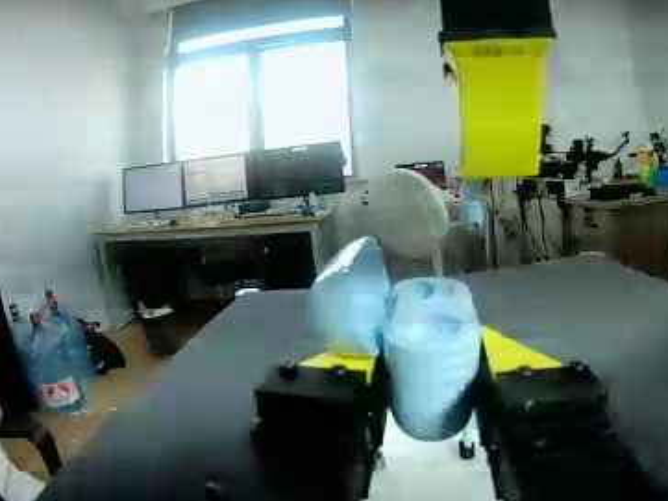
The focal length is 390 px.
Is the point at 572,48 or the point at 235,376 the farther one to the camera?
the point at 572,48

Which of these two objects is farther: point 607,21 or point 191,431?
point 607,21

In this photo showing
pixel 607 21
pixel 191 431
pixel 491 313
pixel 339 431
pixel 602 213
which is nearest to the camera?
pixel 339 431

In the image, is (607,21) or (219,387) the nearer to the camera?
(219,387)

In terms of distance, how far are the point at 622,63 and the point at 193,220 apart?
335.6cm

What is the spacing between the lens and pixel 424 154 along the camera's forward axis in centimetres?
264.1

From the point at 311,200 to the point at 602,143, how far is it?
2.157 m

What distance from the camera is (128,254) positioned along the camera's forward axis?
2.729 metres

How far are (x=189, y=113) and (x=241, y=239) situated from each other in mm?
1276

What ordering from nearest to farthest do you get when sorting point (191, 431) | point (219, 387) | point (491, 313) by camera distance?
point (191, 431) → point (219, 387) → point (491, 313)

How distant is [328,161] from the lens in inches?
96.16

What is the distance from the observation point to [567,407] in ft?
0.226

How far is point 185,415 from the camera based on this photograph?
1.091 ft

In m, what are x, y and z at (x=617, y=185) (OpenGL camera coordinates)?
(1.206, 0.245, -1.336)

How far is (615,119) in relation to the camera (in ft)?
7.304

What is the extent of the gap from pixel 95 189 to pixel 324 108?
1.849 metres

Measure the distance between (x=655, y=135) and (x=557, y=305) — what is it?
2187 mm

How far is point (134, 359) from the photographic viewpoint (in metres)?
2.126

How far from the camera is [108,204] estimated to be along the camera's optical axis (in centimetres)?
257.2

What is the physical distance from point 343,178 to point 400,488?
231.5cm

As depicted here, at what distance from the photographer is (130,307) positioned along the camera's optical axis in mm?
2763

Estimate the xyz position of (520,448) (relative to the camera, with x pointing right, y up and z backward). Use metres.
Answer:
(0.034, -0.042, -0.065)

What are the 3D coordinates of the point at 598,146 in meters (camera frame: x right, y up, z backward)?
(1.930, 0.724, -2.308)
